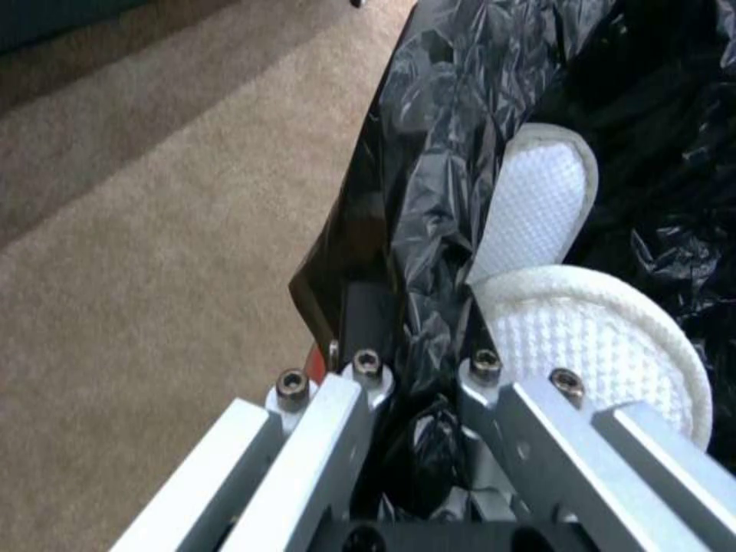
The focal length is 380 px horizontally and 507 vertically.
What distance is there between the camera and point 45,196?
431mm

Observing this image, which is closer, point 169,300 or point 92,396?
point 92,396

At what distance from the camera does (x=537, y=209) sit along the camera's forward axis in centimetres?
16.7

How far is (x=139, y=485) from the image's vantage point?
37.9 cm

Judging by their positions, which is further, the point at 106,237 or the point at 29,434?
the point at 106,237

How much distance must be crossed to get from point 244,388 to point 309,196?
0.817 ft

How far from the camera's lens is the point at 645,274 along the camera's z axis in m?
0.200

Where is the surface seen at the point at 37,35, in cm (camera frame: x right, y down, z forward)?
(-42.2, -22.9, 47.8)

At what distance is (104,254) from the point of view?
436mm

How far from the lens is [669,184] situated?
0.607 feet

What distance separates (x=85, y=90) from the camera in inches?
19.64

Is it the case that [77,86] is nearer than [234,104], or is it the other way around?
[77,86]

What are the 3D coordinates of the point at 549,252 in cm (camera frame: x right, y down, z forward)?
(8.5, -0.8, 17.5)

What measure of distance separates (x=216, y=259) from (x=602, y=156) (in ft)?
1.447

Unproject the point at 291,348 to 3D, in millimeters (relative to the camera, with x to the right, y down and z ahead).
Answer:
(-100, 74, 498)

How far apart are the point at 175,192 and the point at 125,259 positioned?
9.5cm

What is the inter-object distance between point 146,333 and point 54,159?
7.91 inches

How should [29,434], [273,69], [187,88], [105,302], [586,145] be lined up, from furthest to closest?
[273,69]
[187,88]
[105,302]
[29,434]
[586,145]

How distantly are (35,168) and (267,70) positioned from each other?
35.7 cm

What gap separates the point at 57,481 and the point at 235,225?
0.931 ft

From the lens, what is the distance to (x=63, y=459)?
0.358m

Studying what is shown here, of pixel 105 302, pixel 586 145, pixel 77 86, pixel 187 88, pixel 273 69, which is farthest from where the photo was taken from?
pixel 273 69

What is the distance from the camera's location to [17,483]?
1.116 ft
